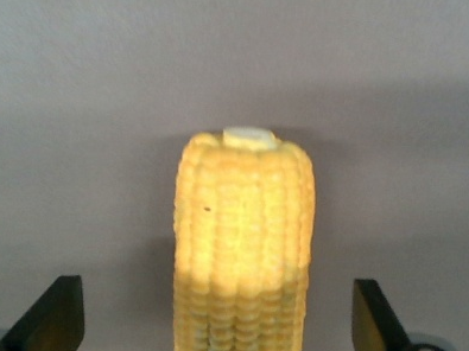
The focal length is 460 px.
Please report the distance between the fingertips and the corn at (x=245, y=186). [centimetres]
4.3

